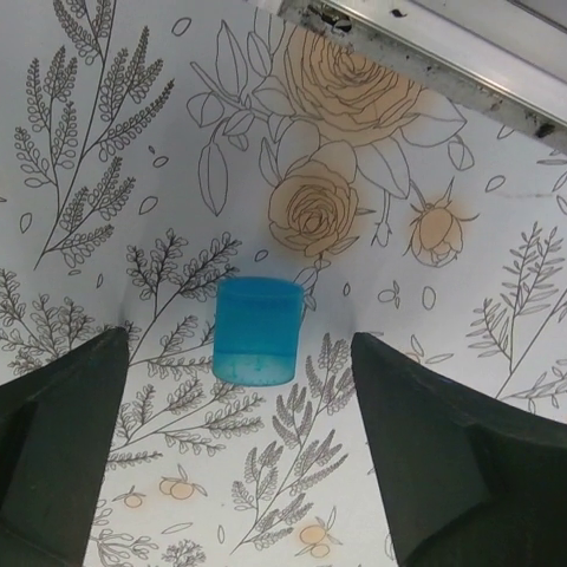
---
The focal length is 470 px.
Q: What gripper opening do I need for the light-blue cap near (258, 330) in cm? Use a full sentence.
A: Width-wise, the light-blue cap near (258, 330) comes in at 2.6 centimetres.
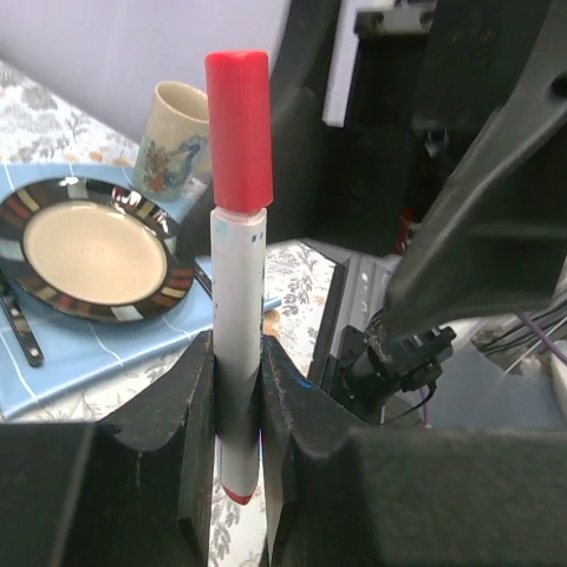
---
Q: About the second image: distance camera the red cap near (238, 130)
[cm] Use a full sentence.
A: The distance between the lens and the red cap near (238, 130) is 8.8 centimetres.
